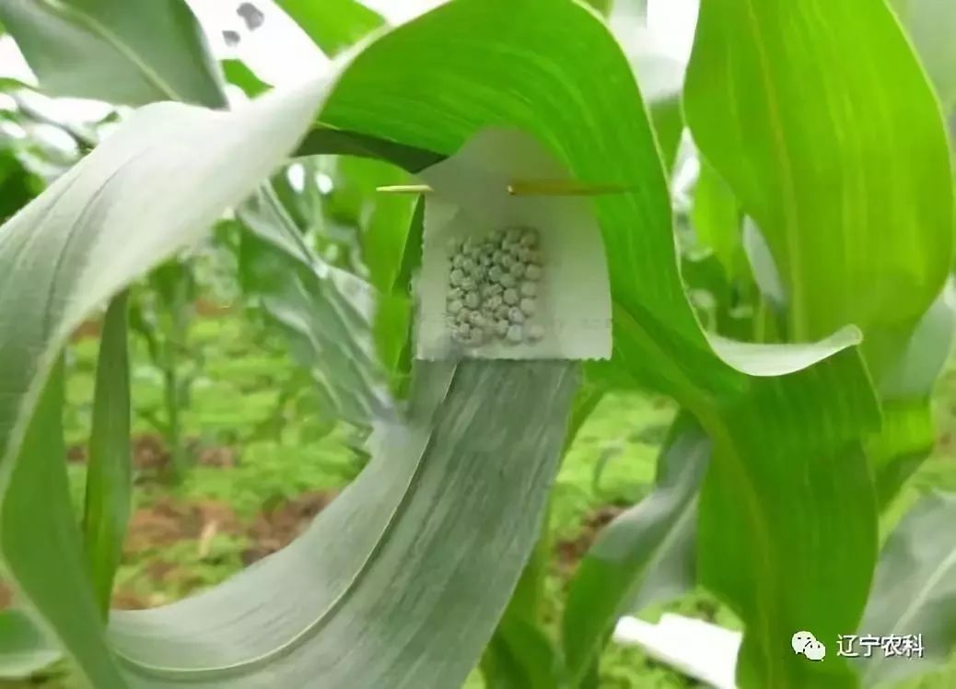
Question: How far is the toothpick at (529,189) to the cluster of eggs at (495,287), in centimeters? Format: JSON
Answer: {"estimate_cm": 2.8}

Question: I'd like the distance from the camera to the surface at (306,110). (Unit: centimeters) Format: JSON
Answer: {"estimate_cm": 24.4}

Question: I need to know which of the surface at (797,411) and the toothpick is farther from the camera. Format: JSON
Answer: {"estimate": "surface at (797,411)"}

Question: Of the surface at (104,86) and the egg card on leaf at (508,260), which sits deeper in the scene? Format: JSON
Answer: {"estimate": "surface at (104,86)"}

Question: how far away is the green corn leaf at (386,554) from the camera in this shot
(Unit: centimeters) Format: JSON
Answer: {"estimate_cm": 34.5}

